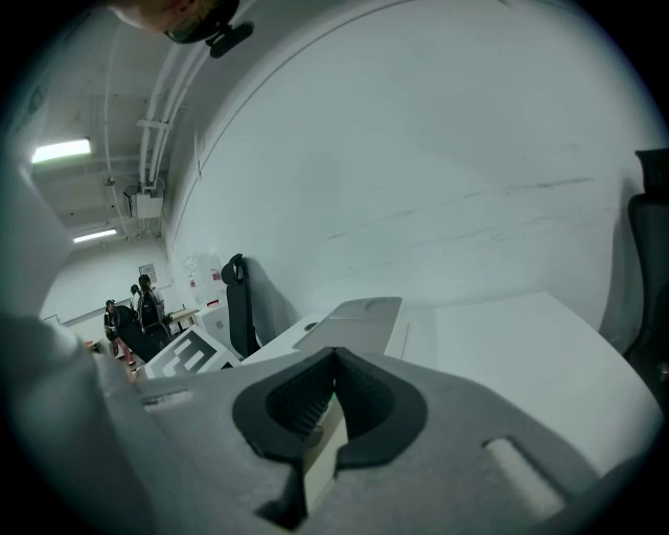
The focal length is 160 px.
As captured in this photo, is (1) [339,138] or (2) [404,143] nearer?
(2) [404,143]

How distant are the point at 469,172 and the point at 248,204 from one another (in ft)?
3.338

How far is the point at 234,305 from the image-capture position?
33.72 inches

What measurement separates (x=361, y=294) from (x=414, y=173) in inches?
17.67

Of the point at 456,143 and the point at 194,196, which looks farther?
the point at 194,196

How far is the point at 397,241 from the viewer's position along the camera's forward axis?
483 millimetres

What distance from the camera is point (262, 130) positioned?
64.6 cm

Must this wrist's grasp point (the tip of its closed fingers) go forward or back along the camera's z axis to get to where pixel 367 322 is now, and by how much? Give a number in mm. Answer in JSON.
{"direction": "forward", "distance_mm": 237}

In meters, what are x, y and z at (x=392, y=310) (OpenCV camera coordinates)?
(0.135, 0.102, 0.358)

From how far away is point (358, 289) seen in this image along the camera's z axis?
593 millimetres

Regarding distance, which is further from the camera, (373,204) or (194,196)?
(194,196)

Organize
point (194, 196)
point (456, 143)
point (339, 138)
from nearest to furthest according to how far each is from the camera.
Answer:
1. point (456, 143)
2. point (339, 138)
3. point (194, 196)

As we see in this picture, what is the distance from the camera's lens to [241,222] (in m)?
0.875

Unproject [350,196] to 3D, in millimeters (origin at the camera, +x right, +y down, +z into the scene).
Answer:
(52, -251, 524)

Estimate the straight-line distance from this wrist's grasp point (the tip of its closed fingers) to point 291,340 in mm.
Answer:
487

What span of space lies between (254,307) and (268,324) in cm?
15.8

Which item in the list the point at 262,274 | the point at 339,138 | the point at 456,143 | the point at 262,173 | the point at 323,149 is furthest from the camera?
the point at 262,274

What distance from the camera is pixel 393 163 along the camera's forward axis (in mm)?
429

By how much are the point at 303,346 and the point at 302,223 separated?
50.0cm

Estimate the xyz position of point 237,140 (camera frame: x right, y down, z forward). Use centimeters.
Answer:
(-63.8, -83.4, 76.1)

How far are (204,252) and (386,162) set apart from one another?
1497mm

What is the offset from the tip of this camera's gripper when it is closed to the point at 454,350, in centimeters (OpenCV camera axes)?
(25.4, 11.9, 15.5)

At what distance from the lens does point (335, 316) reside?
42.6cm

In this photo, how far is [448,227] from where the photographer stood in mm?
397

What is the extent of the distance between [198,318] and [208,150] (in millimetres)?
1465

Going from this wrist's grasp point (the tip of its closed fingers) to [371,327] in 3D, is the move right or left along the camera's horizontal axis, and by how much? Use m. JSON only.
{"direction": "right", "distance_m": 0.082}

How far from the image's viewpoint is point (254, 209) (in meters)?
0.790
